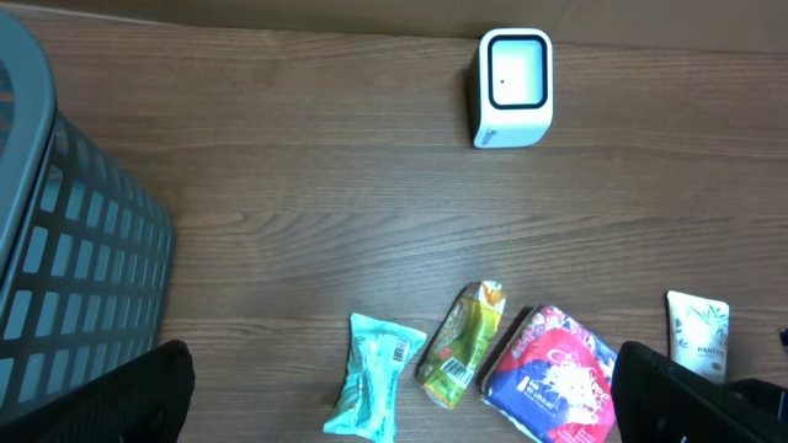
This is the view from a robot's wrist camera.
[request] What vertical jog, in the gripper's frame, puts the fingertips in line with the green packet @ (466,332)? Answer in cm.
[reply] down by 21.9
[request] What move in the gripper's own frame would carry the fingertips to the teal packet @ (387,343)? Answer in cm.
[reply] left by 1.1, down by 23.5, forward by 25.9
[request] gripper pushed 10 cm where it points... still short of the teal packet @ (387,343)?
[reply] Yes.
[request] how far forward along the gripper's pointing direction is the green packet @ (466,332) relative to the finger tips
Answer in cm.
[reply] 25.8
